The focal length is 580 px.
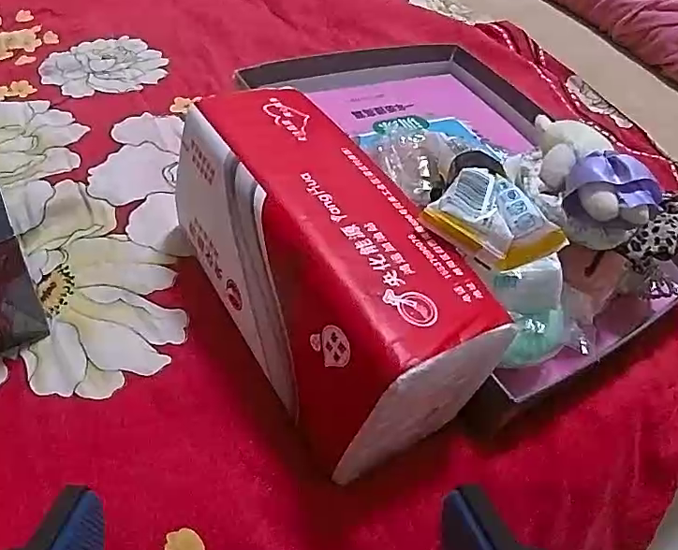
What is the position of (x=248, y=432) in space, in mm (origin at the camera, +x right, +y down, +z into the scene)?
(-41, 72, 254)

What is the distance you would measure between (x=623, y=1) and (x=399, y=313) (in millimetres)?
740

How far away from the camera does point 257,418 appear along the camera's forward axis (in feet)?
0.852

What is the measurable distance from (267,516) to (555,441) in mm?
157

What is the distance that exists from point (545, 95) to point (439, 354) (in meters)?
0.416

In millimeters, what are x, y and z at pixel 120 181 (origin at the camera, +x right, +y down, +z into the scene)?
(-137, -62, 343)

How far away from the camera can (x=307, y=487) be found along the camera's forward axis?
240 millimetres

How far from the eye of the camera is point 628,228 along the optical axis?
11.79 inches

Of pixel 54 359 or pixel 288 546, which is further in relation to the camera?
pixel 54 359

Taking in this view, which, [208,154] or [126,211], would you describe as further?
[126,211]

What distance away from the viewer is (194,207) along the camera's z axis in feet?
0.947

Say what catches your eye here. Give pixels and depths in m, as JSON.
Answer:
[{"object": "red tissue pack", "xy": [329, 250], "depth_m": 0.221}]

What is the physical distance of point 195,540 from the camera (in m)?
0.213

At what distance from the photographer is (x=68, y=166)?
347 millimetres

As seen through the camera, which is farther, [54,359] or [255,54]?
[255,54]

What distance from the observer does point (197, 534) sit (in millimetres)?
215

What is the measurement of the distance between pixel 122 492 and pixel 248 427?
6.5 cm

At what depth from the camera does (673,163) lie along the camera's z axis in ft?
1.575
